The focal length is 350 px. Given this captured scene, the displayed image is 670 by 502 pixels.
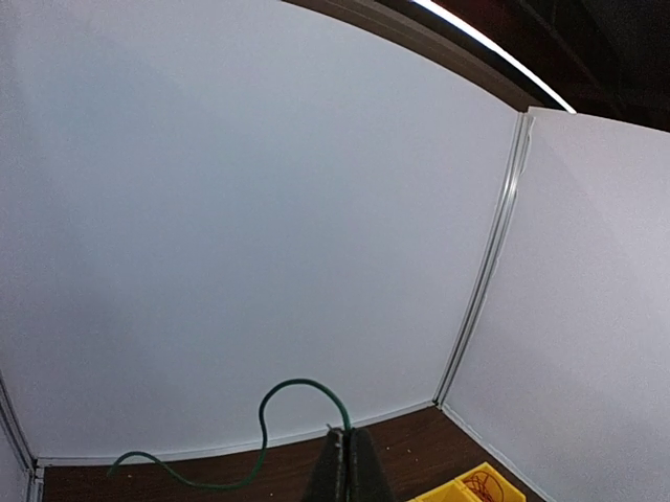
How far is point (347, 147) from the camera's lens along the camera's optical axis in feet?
2.14

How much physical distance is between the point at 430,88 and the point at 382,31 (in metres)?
2.06

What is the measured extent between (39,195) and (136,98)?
0.22m

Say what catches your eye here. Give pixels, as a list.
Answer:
- thin green cable [274,391]

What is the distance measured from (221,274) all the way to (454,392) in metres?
0.84

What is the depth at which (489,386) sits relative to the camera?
3.127 ft

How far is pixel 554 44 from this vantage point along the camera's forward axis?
8.166 ft

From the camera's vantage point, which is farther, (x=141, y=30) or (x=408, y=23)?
(x=408, y=23)

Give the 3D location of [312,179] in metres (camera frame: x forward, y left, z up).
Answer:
(0.638, 0.057, 0.151)

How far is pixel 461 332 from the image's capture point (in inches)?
40.64

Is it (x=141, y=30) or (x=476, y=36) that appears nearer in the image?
(x=141, y=30)

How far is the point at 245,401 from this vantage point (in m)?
0.72

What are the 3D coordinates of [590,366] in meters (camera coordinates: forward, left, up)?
(0.694, -0.607, -0.259)

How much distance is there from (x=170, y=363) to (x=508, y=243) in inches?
35.44

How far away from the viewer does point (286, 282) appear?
68.1 cm

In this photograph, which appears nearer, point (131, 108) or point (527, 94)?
point (131, 108)

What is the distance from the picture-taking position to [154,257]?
53.8 centimetres

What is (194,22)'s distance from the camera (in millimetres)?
435
